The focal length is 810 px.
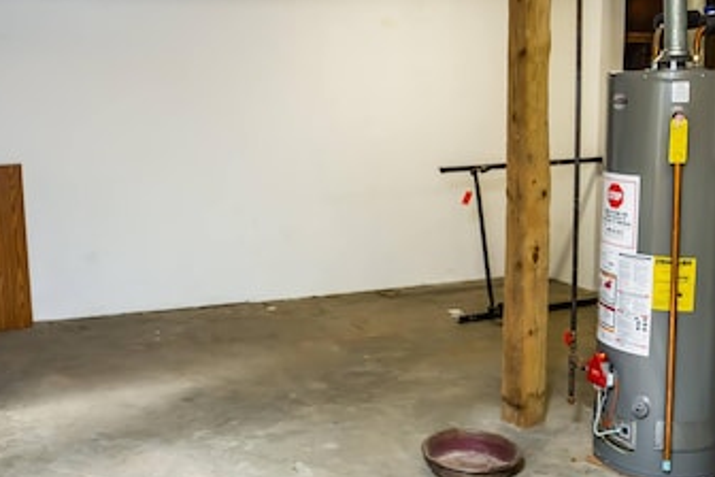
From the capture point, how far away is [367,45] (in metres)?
5.74

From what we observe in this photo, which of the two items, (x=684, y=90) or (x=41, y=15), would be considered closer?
(x=684, y=90)

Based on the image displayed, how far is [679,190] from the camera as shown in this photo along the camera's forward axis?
9.80ft

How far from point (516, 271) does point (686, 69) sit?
1.06 meters

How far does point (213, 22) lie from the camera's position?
207 inches

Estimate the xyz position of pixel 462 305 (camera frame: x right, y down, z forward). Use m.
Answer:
(0.70, 0.45, 5.67)

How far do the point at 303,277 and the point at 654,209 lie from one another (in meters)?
3.15

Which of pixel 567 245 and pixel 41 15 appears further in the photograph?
pixel 567 245

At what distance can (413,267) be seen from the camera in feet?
20.2

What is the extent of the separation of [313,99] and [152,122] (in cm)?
115

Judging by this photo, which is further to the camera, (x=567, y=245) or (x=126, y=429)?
(x=567, y=245)

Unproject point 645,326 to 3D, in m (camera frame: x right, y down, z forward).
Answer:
(1.03, 0.31, 3.10)

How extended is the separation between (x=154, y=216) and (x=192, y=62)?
3.45 feet

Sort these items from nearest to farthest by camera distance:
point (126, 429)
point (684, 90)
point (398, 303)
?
1. point (684, 90)
2. point (126, 429)
3. point (398, 303)

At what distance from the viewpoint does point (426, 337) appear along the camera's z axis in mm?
4947

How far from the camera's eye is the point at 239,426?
3.60 metres

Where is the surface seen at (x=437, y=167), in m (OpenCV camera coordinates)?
(0.58, -0.54, 6.10)

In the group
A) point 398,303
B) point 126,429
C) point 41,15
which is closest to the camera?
point 126,429

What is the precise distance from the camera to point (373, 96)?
229 inches

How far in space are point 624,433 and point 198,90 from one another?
133 inches

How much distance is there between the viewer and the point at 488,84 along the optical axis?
6159 millimetres

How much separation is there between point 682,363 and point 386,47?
11.1 ft

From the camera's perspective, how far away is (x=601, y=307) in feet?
10.8
